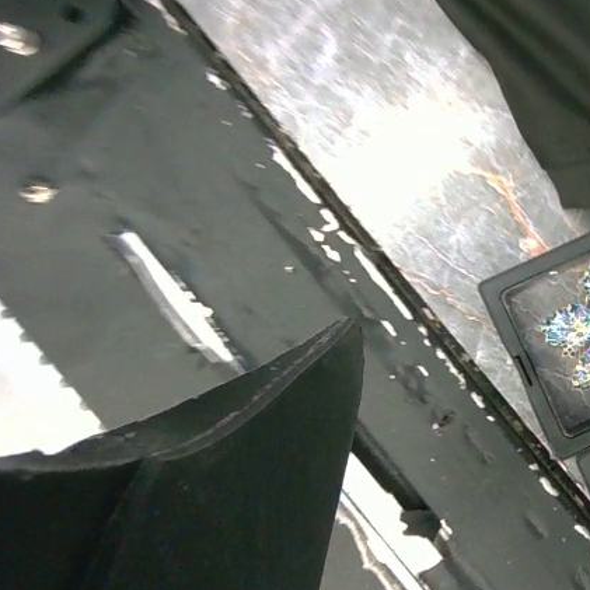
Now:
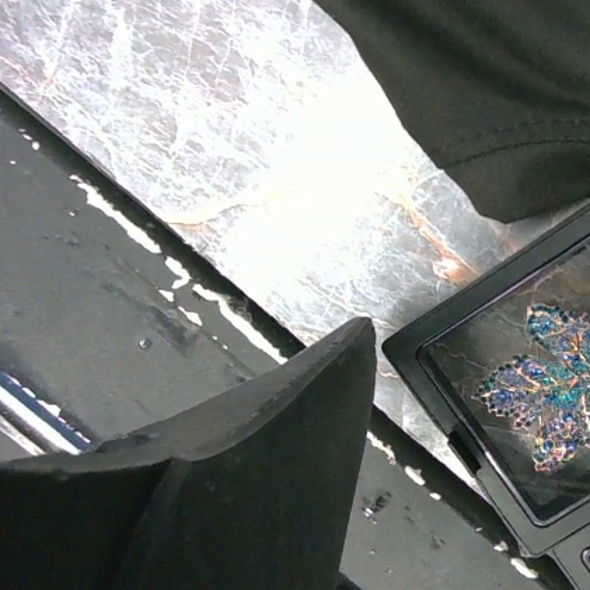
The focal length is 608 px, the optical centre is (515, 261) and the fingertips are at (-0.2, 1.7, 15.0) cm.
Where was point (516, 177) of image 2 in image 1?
out of view
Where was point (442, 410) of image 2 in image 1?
[512, 340]
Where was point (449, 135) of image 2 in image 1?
[557, 147]
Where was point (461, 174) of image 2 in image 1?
[560, 175]
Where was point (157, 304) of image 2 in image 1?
[306, 242]
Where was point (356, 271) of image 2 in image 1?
[463, 237]
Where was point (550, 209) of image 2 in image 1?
out of view
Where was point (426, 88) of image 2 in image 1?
[545, 115]
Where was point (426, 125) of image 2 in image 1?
[541, 139]
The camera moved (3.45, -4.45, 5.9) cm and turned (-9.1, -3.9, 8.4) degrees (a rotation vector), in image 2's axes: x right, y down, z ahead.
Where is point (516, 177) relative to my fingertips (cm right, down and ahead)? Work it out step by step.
In image 1: out of view, so can't triangulate
Depth by eye ≈ 13.8 cm
Right of the camera = (x − centre x) × depth ÷ focal length = (516 − 515) × 13.8 ÷ 608 = 0.0 cm
Down from the camera = (y − centre y) × depth ÷ focal length = (177 − 261) × 13.8 ÷ 608 = -1.9 cm
From the fingertips = (right, down, depth) − fingertips = (0.0, -1.9, 13.8) − (-0.2, 1.7, 15.0) = (0.2, -3.6, -1.2) cm
If I closed now, would that point be between the fingertips? no
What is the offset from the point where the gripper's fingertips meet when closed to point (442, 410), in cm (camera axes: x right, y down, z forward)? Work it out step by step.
In image 1: (512, 340)
Lens distortion: small
Corrected for the turn = (512, 340) rotated by (9.1, 3.9, -8.4) degrees = (558, 240)
Shift in y = 240 − 410 = -170 px
Pixels from centre = 240 − 261 = -21 px
Depth = (focal length × move down − pixels from centre × move ahead) ÷ shift = (608 × (-4.45) − (-21) × 5.9) ÷ (-170) = (-2705.6 − (-123.9)) ÷ (-170) = -2581.7 ÷ (-170) = 15.2 cm
Right of the camera = (x − centre x) × depth ÷ focal length = (442 − 515) × 15.2 ÷ 608 = -1.8 cm
Down from the camera = (y − centre y) × depth ÷ focal length = (410 − 261) × 15.2 ÷ 608 = 3.7 cm
From the fingertips = (right, down, depth) − fingertips = (-1.8, 3.7, 15.2) − (-0.2, 1.7, 15.0) = (-1.6, 2.0, 0.2) cm
If I closed now, would that point be between the fingertips? maybe
